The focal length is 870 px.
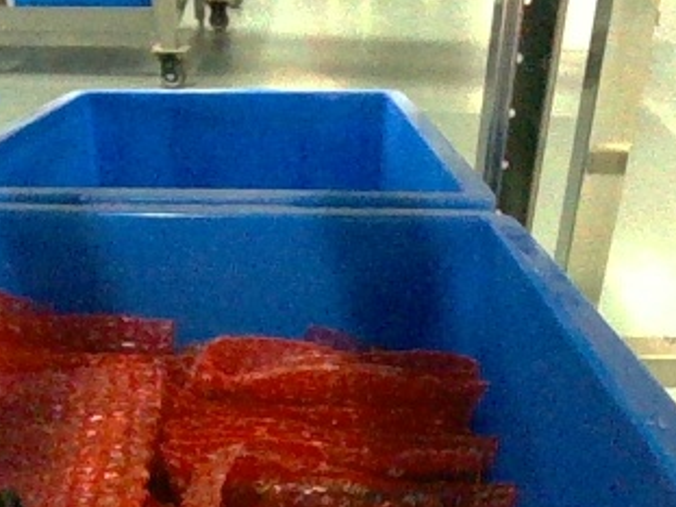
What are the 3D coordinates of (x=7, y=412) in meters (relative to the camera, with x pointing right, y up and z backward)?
(-0.144, -0.069, -0.368)

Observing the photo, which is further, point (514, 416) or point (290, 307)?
point (290, 307)

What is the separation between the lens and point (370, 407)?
1.303 ft

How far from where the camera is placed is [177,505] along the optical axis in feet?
1.112

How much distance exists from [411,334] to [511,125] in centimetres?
33.1

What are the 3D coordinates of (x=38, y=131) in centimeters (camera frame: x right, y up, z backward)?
(-25.6, 10.3, -74.2)

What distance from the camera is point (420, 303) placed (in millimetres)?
488

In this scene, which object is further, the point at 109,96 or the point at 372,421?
the point at 109,96

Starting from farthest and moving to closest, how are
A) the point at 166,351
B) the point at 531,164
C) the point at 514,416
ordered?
the point at 531,164, the point at 166,351, the point at 514,416

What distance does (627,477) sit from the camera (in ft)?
0.827

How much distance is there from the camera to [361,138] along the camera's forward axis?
3.068ft

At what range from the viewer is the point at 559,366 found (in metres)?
0.320

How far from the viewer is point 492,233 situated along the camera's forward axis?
457 mm

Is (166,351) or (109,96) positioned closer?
(166,351)

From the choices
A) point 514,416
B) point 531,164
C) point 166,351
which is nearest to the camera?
point 514,416

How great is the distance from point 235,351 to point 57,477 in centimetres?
9.8

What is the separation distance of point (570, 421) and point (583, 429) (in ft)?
0.042

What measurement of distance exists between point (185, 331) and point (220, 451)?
14.1 centimetres

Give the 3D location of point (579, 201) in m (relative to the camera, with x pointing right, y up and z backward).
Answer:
(0.210, 0.044, -0.781)

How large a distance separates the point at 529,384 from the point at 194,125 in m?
0.636

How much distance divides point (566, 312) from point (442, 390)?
83 millimetres

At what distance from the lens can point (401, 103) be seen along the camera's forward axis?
0.861 m

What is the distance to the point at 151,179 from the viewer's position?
92.6cm
